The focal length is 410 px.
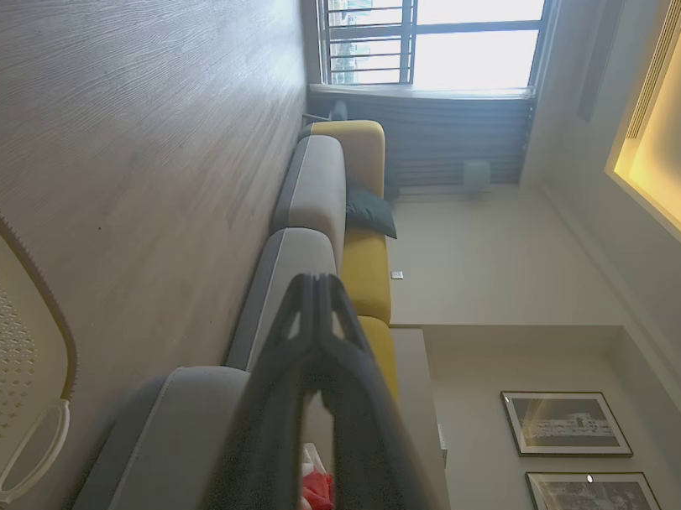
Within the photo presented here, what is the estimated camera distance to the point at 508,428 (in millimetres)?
2608

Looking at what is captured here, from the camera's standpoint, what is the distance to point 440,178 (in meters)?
4.233

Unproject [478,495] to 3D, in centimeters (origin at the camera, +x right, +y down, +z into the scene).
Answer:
(74.1, 130.4, 227.6)

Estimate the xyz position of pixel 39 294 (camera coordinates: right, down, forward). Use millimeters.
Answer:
(-332, 44, 437)

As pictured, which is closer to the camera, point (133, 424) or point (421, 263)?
point (133, 424)

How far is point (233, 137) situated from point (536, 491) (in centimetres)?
242.7

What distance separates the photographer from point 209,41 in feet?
4.293

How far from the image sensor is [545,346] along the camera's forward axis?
291.2 cm

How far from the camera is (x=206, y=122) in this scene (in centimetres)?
127.9

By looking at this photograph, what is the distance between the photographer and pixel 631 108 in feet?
10.280

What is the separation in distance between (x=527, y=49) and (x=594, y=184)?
1560 millimetres

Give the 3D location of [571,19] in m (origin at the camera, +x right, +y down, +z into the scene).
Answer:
(2.051, -2.096, 3.543)

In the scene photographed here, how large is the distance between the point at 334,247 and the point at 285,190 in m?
0.450

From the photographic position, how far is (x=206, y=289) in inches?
50.24

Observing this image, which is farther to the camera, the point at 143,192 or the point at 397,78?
the point at 397,78

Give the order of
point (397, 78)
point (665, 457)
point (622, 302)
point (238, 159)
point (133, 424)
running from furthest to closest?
point (397, 78) → point (622, 302) → point (665, 457) → point (238, 159) → point (133, 424)

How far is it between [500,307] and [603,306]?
2.558 feet

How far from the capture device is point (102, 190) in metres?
0.764

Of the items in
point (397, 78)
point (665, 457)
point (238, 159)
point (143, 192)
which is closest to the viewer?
point (143, 192)

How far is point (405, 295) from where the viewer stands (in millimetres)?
2932

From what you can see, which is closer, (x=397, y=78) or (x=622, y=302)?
(x=622, y=302)

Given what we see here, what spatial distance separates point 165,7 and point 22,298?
89.0 centimetres

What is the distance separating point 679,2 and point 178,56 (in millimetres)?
3439
